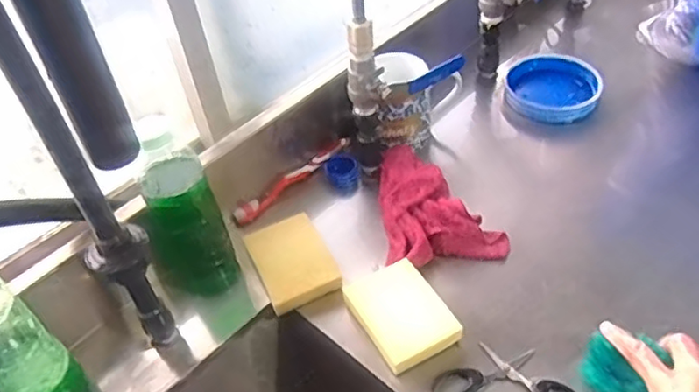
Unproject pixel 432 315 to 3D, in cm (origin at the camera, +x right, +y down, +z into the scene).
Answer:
(7.9, 11.4, 58.8)

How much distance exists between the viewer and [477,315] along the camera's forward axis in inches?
23.67

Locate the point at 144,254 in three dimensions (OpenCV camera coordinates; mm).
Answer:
(-176, 50, 531)

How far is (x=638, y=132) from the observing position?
3.068 ft

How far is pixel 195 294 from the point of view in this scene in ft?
2.192

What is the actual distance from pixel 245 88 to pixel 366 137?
0.574 ft

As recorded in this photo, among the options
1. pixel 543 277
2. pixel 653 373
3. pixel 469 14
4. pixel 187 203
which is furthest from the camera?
pixel 469 14

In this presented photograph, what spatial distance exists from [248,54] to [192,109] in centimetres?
9.6

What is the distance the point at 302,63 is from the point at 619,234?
0.445 metres

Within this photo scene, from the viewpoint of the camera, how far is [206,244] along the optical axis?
0.621 m

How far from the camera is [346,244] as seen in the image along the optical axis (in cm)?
82.5

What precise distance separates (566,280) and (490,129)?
0.340 m

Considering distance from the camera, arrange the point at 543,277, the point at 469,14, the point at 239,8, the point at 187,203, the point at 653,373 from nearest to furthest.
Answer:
the point at 653,373
the point at 187,203
the point at 543,277
the point at 239,8
the point at 469,14

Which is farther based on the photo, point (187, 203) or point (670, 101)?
point (670, 101)

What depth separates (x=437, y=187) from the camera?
2.258 feet

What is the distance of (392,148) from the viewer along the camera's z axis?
0.740m

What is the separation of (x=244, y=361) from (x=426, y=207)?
387 millimetres

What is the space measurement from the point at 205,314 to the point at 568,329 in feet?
1.259

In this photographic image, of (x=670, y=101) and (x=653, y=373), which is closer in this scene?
(x=653, y=373)

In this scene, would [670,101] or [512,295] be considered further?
[670,101]

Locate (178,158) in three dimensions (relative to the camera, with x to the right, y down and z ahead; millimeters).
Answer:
(-161, -35, 580)

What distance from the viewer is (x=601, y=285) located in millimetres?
632

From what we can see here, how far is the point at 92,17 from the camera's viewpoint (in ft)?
2.096
